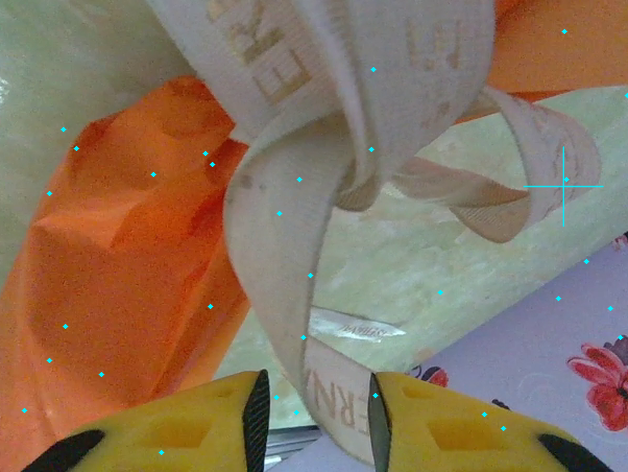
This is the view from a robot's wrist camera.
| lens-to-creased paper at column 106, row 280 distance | 8.7 cm |
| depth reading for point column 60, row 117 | 11.0 cm |
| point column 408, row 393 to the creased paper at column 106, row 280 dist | 6.6 cm |
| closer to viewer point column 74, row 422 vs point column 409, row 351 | point column 74, row 422 |
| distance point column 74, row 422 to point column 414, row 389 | 6.9 cm |
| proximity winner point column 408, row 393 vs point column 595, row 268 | point column 408, row 393 |
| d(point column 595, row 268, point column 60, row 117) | 57.7 cm |
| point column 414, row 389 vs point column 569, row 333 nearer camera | point column 414, row 389 |
